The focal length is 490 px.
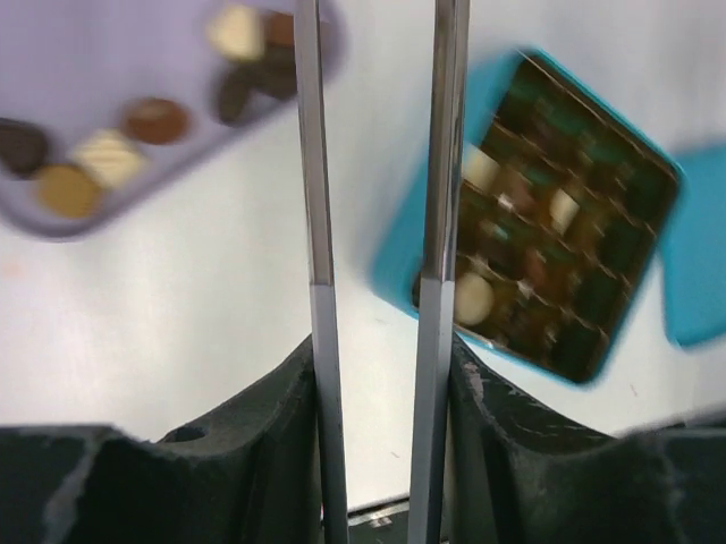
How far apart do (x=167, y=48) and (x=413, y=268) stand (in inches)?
7.37

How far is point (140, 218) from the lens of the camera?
11.51 inches

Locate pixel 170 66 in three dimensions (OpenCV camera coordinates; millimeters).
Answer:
(-108, -116, 282)

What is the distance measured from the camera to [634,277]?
0.354 metres

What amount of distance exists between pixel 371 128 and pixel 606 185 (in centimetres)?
17.3

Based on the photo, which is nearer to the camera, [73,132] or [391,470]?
[73,132]

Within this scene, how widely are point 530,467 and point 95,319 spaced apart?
301 mm

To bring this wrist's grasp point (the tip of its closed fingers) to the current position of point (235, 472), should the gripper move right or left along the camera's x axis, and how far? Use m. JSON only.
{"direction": "left", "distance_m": 0.020}

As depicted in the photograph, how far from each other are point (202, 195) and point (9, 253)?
105 millimetres

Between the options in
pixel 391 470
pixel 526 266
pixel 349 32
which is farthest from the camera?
pixel 391 470

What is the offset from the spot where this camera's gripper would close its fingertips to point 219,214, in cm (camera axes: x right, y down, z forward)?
(-9.4, -5.4, 15.7)

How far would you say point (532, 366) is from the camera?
1.101ft

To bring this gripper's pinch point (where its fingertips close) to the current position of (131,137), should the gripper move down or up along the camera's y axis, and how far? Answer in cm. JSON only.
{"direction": "up", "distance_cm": 9.1}

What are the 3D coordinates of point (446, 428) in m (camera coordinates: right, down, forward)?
(0.019, 0.035, 0.110)

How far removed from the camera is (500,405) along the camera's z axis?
0.086 m

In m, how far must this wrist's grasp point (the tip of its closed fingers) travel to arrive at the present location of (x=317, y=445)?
0.049

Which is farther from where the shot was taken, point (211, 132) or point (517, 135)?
point (517, 135)

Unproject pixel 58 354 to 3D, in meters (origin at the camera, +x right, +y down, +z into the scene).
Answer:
(-0.175, 0.048, 0.291)

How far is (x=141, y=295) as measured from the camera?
29.9 cm

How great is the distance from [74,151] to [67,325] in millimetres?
99

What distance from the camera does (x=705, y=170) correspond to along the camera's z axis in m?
0.426

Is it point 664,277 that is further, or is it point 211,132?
point 664,277

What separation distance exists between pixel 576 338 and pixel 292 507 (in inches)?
12.69

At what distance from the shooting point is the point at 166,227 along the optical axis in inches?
11.72

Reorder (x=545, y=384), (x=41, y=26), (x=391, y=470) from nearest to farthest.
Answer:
(x=41, y=26) < (x=391, y=470) < (x=545, y=384)

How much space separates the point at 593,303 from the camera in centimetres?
35.4

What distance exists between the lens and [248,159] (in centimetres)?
30.6
